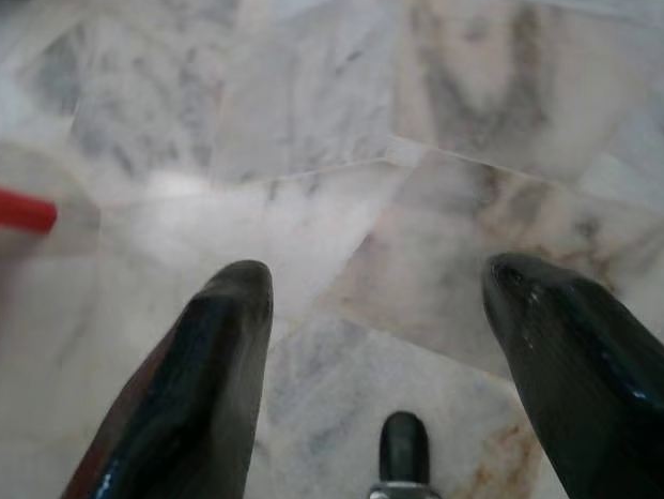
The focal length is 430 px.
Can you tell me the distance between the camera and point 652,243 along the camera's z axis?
64.9 centimetres

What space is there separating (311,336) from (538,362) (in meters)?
0.631

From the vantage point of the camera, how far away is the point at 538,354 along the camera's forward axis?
76 mm

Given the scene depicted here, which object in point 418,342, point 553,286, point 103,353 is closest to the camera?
point 553,286

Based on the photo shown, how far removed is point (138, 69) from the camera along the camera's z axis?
2.859 feet

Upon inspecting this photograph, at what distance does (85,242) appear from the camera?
833 millimetres

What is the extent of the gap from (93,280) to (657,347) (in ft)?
2.974

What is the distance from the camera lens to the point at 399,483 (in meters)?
0.584

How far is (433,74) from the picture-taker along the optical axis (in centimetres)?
76.9

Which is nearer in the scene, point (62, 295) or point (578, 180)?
point (578, 180)

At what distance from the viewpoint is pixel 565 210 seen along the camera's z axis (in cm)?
67.7

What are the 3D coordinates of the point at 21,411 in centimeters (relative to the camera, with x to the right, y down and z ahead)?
(-57.5, 30.1, 81.3)

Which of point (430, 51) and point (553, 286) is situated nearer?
point (553, 286)

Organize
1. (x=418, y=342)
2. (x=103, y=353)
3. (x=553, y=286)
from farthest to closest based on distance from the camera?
(x=103, y=353) > (x=418, y=342) > (x=553, y=286)

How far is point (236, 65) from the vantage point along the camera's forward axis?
2.746 feet

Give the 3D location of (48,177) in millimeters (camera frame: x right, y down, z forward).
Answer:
(-563, -143, 868)

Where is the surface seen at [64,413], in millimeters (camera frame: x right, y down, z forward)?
(-488, 300, 797)

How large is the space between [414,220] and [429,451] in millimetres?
348

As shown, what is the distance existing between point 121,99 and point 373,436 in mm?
782

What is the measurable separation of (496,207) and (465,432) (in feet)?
1.128

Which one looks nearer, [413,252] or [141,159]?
[413,252]

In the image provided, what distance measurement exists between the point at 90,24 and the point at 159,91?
243mm

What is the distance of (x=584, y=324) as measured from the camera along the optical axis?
0.209ft
